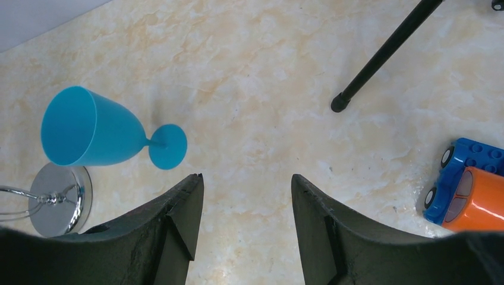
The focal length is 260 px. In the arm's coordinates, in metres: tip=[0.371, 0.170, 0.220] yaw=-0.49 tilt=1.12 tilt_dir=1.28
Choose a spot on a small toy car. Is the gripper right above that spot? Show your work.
Small toy car: pixel (464, 198)
Where the gripper would land: (305, 191)
Gap right in the image ≈ 0.150 m
Gap up in the image ≈ -0.009 m
Image right, in the arm's axes = (cos(yaw), sin(yaw)) = (cos(-0.49), sin(-0.49)) = (0.882, -0.471)
Image up, in the arm's axes = (-sin(yaw), cos(yaw)) = (0.471, 0.882)
Move = gap right × image right + gap up × image up = 0.150 × (0.882, -0.471) + (-0.009) × (0.471, 0.882) = (0.128, -0.079) m
Target = tip + move = (0.371, 0.170) + (0.128, -0.079) = (0.499, 0.091) m
Distance to move = √(0.128² + (-0.079)²) = 0.150 m
Lined up (within 0.02 m)? 0.150 ≥ 0.02, so no
